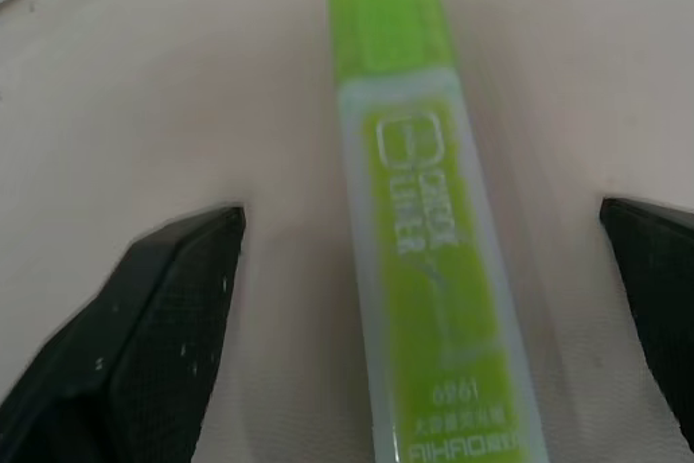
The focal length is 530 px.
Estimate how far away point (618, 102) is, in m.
0.11
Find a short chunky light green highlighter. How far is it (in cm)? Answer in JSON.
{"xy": [424, 216], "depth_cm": 8.4}
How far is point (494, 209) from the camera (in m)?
0.10
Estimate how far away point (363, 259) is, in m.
0.08
